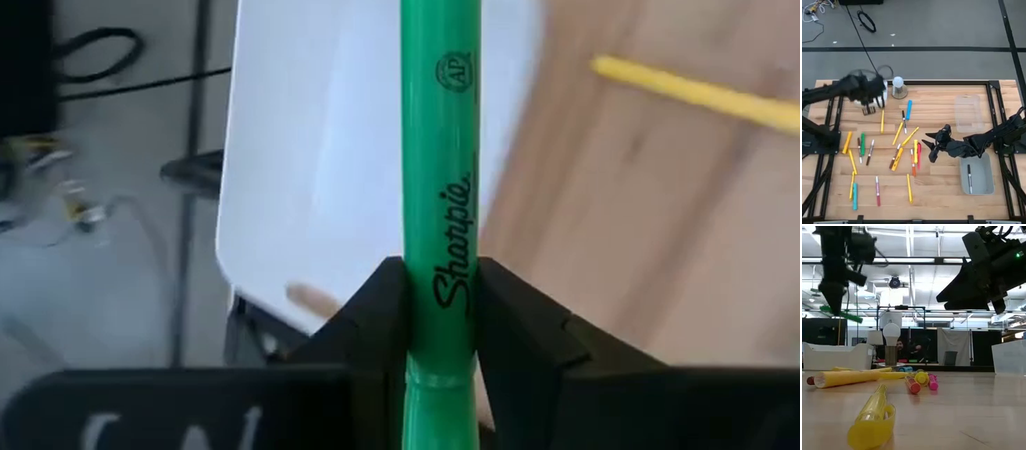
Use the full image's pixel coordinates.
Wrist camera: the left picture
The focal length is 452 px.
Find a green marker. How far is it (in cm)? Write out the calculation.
Pixel: (438, 130)
Edge pixels: (402, 200), (477, 200)
Apparent size = 477 − 402 = 75 px
Real size ≈ 1.5 cm
Distance = focal length × real size ÷ apparent size = 452 × 1.5 ÷ 75 = 9.0 cm
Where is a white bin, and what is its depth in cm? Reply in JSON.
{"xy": [329, 130], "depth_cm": 28.7}
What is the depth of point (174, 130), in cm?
151.2
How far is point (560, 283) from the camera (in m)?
0.248
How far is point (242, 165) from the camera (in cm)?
24.1
